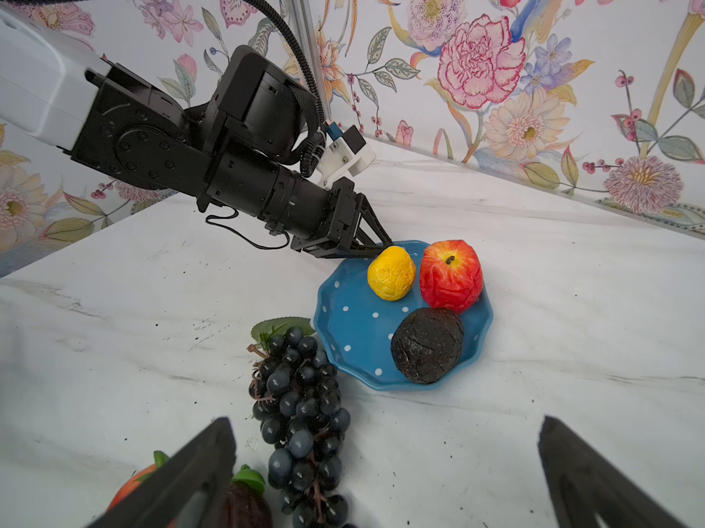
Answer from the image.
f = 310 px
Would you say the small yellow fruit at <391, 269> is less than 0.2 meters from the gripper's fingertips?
no

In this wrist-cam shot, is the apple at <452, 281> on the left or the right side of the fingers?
right

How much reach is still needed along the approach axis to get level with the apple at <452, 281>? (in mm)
roughly 205 millimeters

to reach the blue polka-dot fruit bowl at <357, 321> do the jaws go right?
no

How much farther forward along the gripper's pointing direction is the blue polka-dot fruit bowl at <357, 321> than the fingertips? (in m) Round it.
roughly 0.23 meters

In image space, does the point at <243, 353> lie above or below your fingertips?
above

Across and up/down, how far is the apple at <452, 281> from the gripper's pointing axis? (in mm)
right 64 millimeters, down 62 millimeters

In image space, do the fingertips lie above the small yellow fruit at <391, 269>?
no

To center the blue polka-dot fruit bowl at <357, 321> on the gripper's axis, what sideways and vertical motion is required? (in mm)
left 35 millimeters, down 125 millimeters

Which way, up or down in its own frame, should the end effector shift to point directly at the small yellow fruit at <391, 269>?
down

